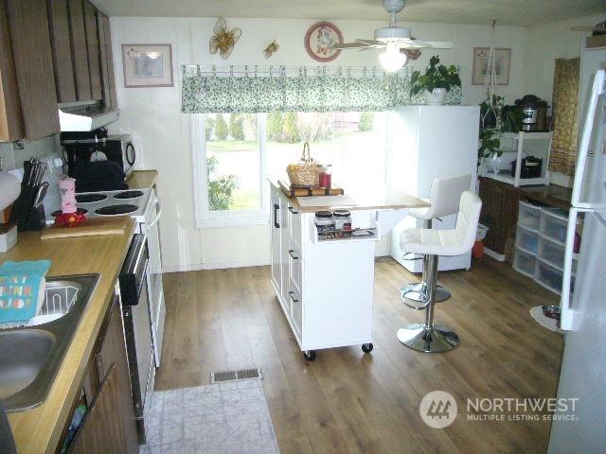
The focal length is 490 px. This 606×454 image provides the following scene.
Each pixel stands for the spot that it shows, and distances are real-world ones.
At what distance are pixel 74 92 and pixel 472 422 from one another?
8.92 feet

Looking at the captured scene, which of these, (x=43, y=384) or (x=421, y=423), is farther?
(x=421, y=423)

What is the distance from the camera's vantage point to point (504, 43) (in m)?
4.87

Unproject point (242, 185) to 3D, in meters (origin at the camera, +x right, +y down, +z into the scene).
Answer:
(-0.59, -0.40, 4.76)

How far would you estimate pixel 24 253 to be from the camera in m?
2.16

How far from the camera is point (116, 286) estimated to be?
200cm

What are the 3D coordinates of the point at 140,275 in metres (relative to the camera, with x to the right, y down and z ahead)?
(-0.75, 0.22, 2.23)

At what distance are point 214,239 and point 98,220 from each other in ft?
7.08

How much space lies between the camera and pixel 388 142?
4.84 meters

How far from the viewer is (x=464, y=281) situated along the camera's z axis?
172 inches

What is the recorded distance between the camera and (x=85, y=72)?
296 centimetres

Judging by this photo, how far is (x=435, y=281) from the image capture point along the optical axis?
125 inches

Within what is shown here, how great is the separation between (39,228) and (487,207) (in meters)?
4.07

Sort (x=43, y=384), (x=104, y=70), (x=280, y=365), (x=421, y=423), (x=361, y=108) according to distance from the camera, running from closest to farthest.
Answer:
(x=43, y=384) → (x=421, y=423) → (x=280, y=365) → (x=104, y=70) → (x=361, y=108)

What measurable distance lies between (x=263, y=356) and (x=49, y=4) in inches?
88.3

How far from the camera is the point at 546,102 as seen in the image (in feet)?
15.0

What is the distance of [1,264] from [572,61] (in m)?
4.56

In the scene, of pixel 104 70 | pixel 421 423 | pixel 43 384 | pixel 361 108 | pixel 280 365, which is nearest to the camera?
pixel 43 384

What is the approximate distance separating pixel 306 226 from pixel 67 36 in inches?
64.5

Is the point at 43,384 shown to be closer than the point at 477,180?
Yes

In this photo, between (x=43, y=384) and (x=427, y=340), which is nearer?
(x=43, y=384)

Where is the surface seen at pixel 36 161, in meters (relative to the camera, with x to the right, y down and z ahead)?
(-1.43, -0.35, 2.60)

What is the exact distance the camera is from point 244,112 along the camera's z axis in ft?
14.4
